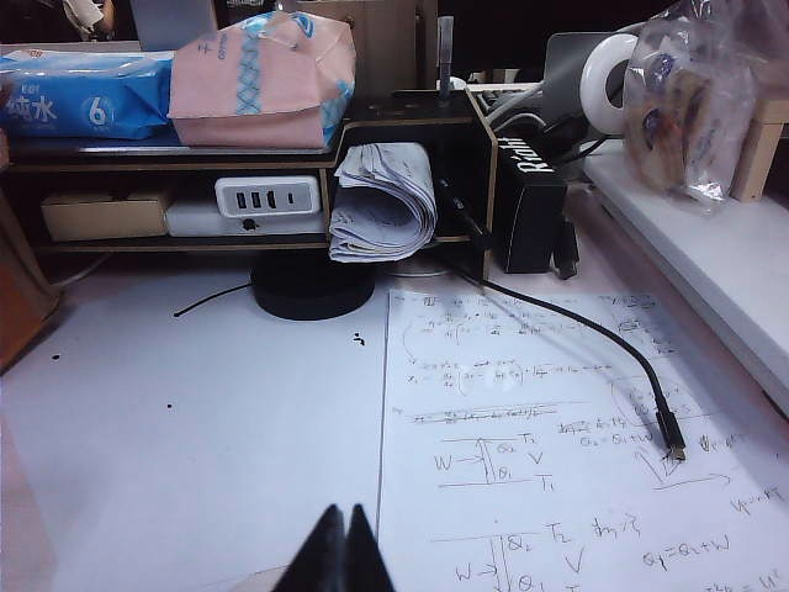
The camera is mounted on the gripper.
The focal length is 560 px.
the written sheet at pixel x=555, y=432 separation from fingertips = 25 centimetres.
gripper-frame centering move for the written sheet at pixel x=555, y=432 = 9 centimetres to the right; 15 centimetres down.
